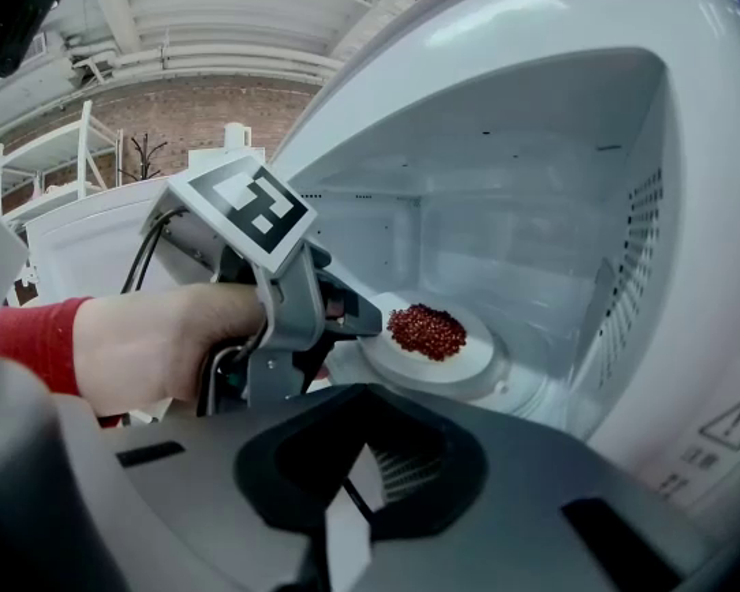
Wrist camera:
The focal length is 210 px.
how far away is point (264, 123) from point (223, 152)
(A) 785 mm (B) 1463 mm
(A) 785 mm
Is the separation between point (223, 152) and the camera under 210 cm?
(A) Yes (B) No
(A) Yes
